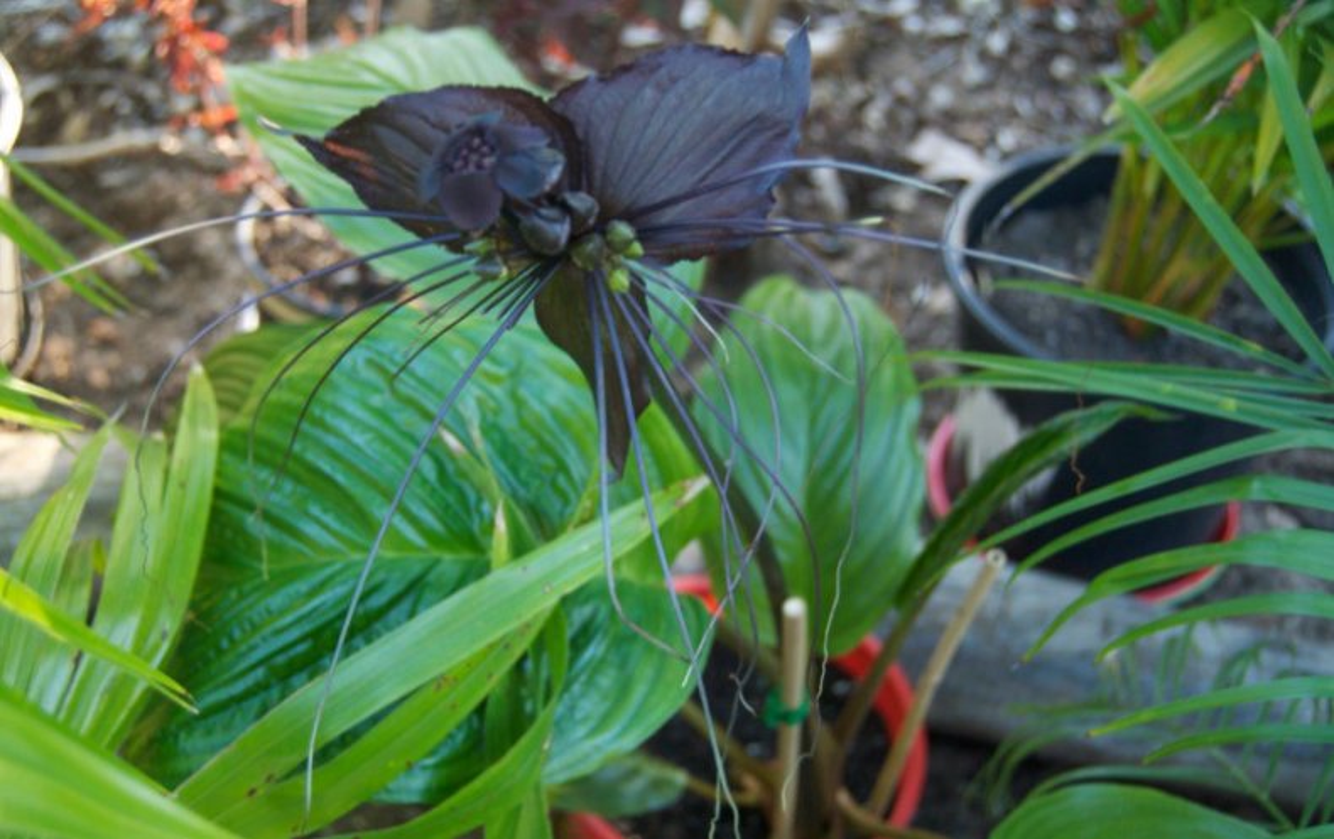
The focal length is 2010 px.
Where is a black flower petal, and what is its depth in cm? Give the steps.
Location: (433, 140)
Edges: (314, 157), (578, 147)
Span in pixels = sqrt((578 - 314)^2 + (157 - 147)^2) = 264 px
Actual span: about 10.6 cm
Distance = focal length * actual span / span in pixels = 2010 * 10.6 / 264 = 80.7 cm
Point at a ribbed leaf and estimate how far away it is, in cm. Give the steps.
Location: (412, 581)
Edges: (210, 809), (574, 368)
Span in pixels = sqrt((574 - 210)^2 + (809 - 368)^2) = 572 px
Actual span: about 30.3 cm
Distance = focal length * actual span / span in pixels = 2010 * 30.3 / 572 = 106.5 cm
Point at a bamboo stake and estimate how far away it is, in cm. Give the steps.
Location: (934, 682)
Edges: (870, 811), (995, 551)
Span in pixels = sqrt((995 - 870)^2 + (811 - 551)^2) = 288 px
Actual span: about 16.8 cm
Distance = focal length * actual span / span in pixels = 2010 * 16.8 / 288 = 117.2 cm
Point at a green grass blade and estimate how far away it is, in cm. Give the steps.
Location: (421, 654)
Edges: (183, 801), (694, 481)
Span in pixels = sqrt((694 - 183)^2 + (801 - 481)^2) = 603 px
Actual span: about 26.3 cm
Distance = focal length * actual span / span in pixels = 2010 * 26.3 / 603 = 87.7 cm
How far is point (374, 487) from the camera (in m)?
1.089
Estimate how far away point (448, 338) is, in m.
1.116
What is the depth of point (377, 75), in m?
1.195
